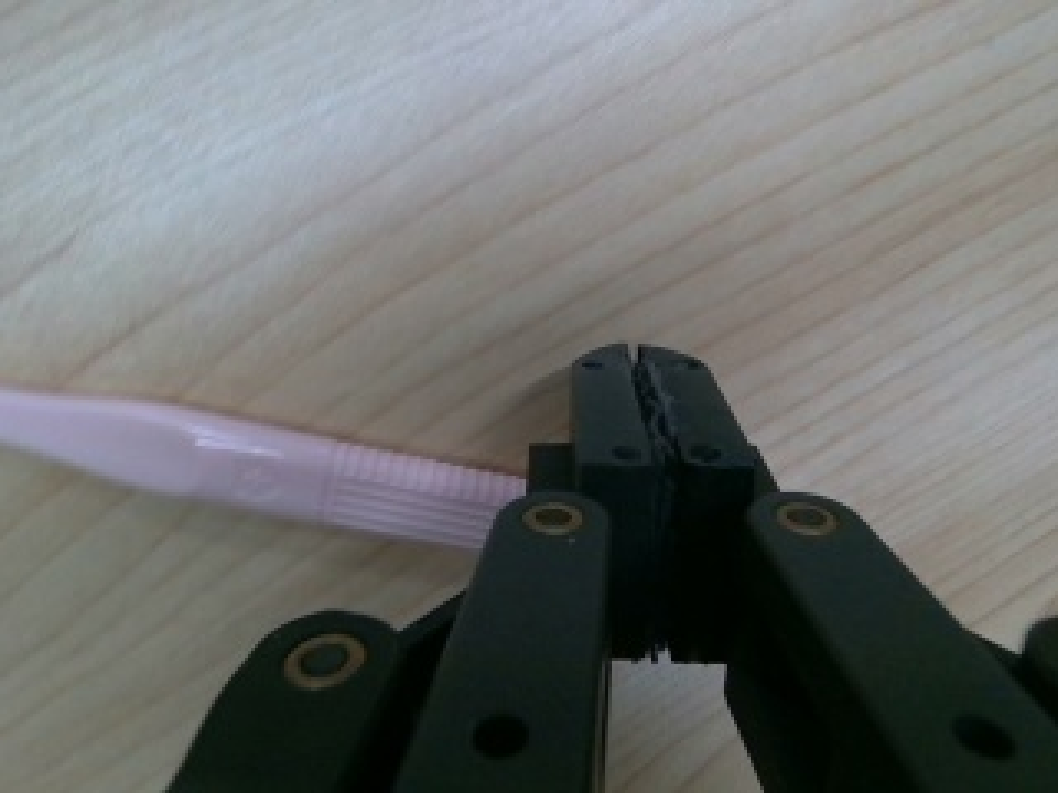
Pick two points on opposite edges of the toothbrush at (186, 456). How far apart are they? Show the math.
Real size ≈ 1.2 cm
Opposite edges: (179, 493), (195, 412)
Size in the image = √((195 - 179)² + (493 - 412)²) = 83 px
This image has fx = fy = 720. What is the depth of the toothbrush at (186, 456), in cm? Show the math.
Distance = focal length · real size / size in the image = 720 · 1.2 / 83 = 10.4 cm
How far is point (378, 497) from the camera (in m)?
0.108
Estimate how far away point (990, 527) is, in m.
0.128
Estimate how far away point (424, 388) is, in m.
0.106
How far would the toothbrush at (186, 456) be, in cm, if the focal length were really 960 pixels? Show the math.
Distance = focal length · real size / size in the image = 960 · 1.2 / 83 = 13.9 cm
